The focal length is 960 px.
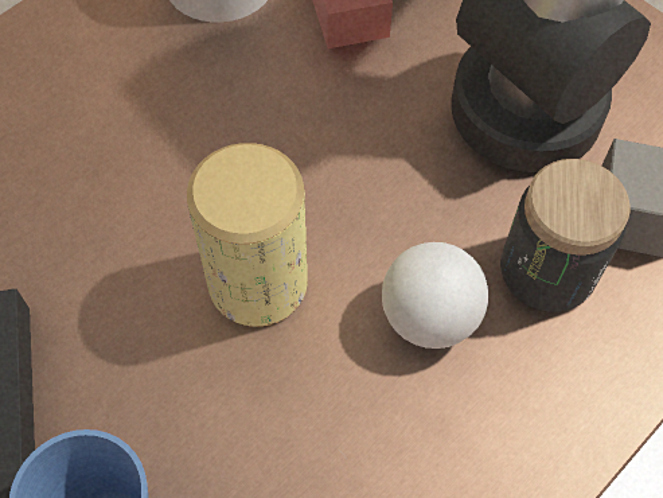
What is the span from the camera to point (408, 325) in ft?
1.91

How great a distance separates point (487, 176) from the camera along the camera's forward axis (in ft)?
2.25

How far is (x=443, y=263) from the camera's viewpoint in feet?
1.90

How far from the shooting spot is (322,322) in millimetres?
631

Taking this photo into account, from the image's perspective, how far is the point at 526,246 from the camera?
0.58 metres

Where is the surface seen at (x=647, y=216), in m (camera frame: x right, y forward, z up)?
(0.203, 0.615, 0.021)

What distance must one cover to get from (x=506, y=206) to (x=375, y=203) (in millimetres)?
92

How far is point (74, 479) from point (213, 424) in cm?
9.1

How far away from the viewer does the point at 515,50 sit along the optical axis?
1.989ft

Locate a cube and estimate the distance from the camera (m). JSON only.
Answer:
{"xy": [652, 194], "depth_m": 0.617}

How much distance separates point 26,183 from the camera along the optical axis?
0.68 meters

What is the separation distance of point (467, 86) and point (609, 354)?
0.21 meters

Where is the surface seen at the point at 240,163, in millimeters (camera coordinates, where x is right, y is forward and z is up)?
(-52, 544, 48)

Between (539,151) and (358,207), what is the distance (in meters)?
0.13

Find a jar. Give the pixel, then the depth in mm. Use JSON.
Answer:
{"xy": [564, 234], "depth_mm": 555}

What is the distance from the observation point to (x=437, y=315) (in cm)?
57.3
